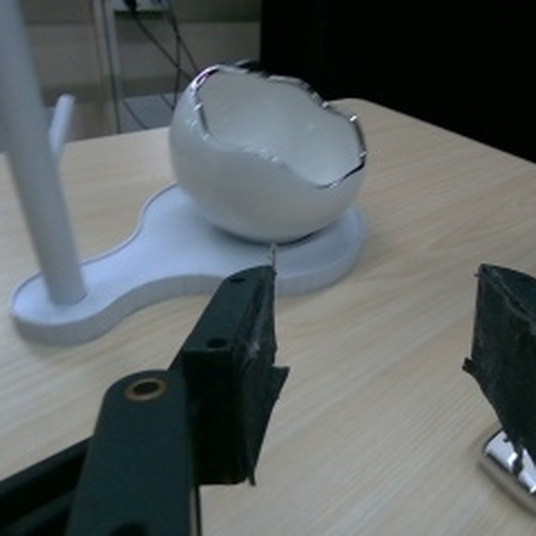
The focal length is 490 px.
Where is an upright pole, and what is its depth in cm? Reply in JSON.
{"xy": [18, 155], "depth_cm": 21.9}
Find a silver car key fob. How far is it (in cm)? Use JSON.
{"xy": [523, 476], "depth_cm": 20.7}
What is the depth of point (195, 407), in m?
0.070
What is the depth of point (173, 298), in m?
0.302
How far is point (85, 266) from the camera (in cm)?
29.5
